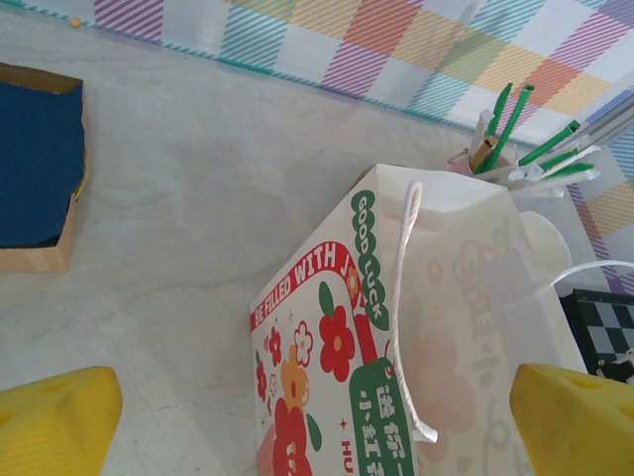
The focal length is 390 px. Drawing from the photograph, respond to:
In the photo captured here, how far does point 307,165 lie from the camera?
22.39 inches

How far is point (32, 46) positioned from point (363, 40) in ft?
1.49

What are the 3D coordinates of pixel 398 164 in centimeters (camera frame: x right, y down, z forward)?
(14.5, -12.5, 64.7)

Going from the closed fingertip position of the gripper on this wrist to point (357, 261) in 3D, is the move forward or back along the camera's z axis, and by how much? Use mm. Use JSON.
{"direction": "forward", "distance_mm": 139}

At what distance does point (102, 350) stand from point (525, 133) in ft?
2.86

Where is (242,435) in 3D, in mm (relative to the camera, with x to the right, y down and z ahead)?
(-68, 192, 379)

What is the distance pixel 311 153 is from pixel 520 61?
0.41m

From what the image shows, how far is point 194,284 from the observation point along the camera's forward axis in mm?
428

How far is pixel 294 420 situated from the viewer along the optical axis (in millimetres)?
296

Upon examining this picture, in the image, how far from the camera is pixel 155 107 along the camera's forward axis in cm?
51.3

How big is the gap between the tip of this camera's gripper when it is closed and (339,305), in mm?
157

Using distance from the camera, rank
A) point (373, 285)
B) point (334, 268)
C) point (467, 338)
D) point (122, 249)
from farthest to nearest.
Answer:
point (122, 249) → point (467, 338) → point (334, 268) → point (373, 285)

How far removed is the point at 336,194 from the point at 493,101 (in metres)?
0.41

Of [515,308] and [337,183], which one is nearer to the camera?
[515,308]

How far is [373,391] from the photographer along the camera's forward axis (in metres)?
0.21

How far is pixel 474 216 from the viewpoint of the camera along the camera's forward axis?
284 mm

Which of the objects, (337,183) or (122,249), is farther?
(337,183)

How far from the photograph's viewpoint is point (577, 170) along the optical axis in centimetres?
49.0

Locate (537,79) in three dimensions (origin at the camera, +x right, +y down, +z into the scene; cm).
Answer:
(41.2, -29.0, 70.2)

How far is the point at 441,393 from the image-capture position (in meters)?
0.31

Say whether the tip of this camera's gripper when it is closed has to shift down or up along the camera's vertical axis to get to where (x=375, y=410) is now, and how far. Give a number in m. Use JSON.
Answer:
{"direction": "down", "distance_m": 0.055}

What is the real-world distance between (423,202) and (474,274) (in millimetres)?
77

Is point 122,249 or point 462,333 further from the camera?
point 122,249

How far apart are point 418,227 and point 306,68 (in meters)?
0.45

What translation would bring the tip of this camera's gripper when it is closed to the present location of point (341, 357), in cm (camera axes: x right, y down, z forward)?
(1.8, 3.8, 14.9)

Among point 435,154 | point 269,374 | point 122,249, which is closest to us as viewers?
point 269,374

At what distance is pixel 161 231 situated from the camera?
44.1 centimetres
